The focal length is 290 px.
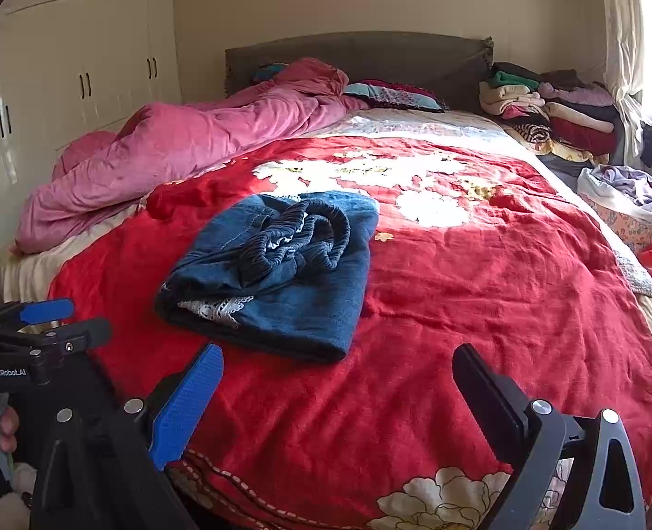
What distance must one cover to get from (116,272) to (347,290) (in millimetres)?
325

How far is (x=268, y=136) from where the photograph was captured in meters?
0.811

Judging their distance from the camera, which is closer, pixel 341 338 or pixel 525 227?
pixel 341 338

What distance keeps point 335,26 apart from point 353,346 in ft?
8.016

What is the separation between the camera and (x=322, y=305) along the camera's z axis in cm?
23.2

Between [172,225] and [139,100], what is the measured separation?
2566 millimetres

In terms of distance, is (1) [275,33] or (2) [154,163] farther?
(1) [275,33]

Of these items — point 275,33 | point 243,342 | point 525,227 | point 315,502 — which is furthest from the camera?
point 275,33

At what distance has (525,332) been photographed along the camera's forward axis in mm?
204

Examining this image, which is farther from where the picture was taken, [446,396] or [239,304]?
[239,304]

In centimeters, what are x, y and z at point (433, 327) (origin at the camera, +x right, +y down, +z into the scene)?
(9.1, 5.3, 22.6)

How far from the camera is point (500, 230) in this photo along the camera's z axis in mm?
332

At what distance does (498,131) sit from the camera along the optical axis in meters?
1.019

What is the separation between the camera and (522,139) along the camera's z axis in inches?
47.52

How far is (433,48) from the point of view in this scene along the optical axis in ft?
4.920

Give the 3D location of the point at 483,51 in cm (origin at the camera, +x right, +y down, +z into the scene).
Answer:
(111.6, -155.2, 139.1)

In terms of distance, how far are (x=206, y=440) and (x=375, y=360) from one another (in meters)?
0.150

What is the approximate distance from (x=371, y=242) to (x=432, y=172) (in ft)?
0.896

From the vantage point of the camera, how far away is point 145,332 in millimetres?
247

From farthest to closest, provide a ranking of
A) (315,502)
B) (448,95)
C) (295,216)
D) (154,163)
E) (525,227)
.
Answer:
(448,95), (154,163), (525,227), (295,216), (315,502)

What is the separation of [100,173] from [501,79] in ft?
6.509

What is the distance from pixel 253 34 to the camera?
1.856 meters

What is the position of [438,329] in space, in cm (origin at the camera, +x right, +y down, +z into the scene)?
(9.4, 5.5, 22.3)
